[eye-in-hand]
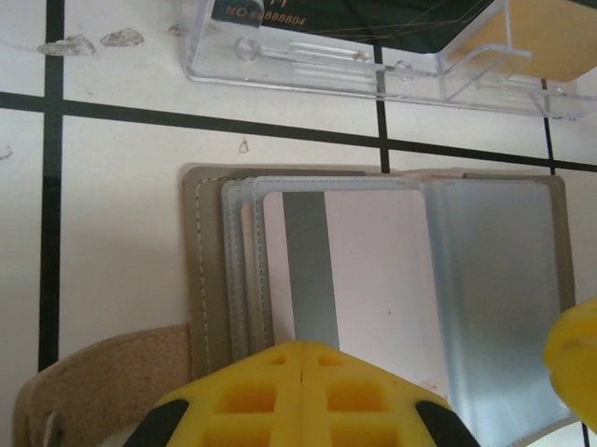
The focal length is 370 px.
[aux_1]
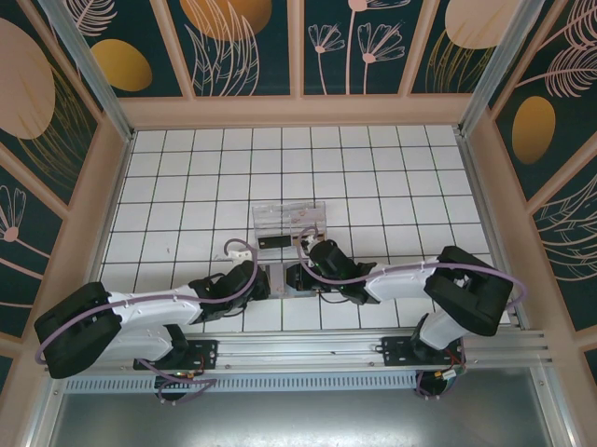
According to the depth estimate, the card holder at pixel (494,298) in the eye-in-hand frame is five inches from the camera.
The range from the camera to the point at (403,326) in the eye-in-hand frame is four inches.
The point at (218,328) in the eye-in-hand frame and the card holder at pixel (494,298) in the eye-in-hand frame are four inches apart.
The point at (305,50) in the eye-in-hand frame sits five inches from the camera.
